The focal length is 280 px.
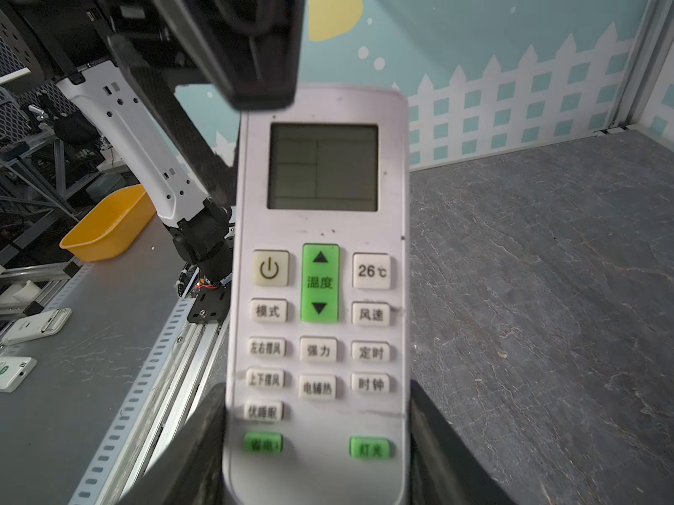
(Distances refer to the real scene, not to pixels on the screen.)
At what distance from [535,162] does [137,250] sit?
34.52 inches

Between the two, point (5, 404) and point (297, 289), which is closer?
point (297, 289)

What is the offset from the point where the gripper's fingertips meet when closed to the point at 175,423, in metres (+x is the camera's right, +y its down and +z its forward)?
(-0.201, 0.159, 0.263)

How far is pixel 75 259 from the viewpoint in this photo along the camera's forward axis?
690 millimetres

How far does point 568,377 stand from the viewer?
305 mm

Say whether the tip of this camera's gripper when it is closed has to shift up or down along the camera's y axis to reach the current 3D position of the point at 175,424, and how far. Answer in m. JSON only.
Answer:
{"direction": "down", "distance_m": 0.161}

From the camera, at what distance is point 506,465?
0.269m

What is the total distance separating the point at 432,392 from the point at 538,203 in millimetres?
338

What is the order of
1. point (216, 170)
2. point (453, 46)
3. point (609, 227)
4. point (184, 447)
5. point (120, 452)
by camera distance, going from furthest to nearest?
point (453, 46) → point (609, 227) → point (120, 452) → point (216, 170) → point (184, 447)

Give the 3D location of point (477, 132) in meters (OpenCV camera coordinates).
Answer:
(0.303, -0.247, 0.636)

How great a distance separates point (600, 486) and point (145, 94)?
395 millimetres

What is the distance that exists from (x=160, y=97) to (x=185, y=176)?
0.996 feet

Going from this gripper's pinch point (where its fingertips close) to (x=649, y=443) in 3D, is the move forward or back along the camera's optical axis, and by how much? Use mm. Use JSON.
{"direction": "forward", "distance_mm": 166}

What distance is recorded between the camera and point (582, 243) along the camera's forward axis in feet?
1.325

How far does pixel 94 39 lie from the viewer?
262 mm

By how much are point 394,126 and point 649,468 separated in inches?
13.53

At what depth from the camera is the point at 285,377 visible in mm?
81

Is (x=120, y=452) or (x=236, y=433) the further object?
(x=120, y=452)

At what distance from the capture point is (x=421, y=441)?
0.270 ft

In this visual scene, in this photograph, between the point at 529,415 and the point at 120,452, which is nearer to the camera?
the point at 529,415

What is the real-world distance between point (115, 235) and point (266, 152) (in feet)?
2.499

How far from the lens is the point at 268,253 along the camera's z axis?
8.1 centimetres

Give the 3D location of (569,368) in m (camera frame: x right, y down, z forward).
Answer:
(0.232, 0.109, 0.309)

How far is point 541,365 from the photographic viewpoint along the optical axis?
31.6cm

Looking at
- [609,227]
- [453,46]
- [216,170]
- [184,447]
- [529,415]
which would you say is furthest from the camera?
[453,46]

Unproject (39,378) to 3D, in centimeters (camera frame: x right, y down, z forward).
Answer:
(-51.4, 20.4, 45.7)

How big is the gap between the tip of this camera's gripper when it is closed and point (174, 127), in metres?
0.110
